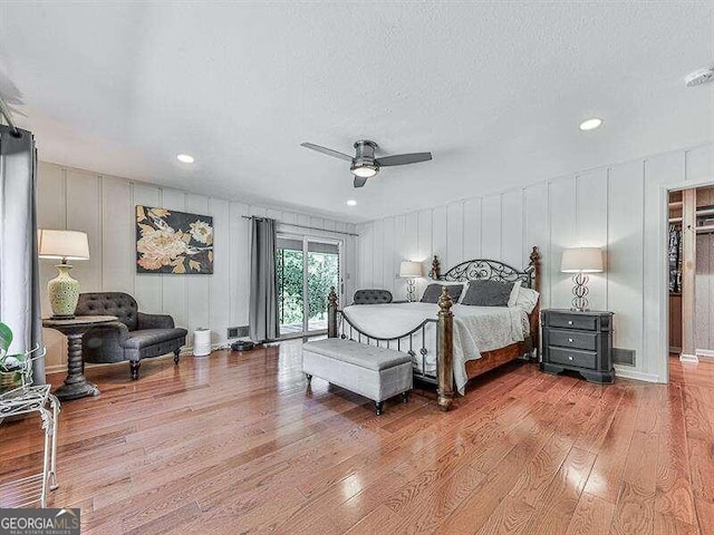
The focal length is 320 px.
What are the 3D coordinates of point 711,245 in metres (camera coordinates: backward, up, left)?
(-4.59, 0.32, -5.13)

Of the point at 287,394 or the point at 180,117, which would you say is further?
the point at 287,394

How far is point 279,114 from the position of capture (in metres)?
2.59

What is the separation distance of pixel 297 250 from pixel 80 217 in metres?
3.33

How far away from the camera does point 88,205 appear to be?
13.3 feet

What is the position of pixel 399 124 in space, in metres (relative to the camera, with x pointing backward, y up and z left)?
(-2.71, 1.23, -0.37)

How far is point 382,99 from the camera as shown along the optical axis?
2352mm

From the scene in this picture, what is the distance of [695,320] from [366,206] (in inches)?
206

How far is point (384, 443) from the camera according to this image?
2213mm

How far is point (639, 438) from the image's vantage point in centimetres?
226

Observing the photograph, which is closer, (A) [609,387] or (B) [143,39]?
(B) [143,39]

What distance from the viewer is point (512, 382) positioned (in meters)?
3.53

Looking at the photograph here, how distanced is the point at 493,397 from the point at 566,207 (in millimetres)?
2728

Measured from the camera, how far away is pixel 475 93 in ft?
7.45

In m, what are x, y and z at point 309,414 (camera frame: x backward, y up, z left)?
(-2.68, -1.24, 0.40)

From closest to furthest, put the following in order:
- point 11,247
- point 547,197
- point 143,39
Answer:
point 143,39 → point 11,247 → point 547,197

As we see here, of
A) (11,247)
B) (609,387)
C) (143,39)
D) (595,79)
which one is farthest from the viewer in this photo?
(609,387)

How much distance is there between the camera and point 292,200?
525 cm

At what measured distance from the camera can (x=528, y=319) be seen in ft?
14.0

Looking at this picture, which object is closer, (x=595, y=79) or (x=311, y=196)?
(x=595, y=79)

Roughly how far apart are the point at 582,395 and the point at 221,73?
13.7ft

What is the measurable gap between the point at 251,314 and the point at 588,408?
4728 millimetres

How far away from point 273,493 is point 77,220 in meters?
4.22
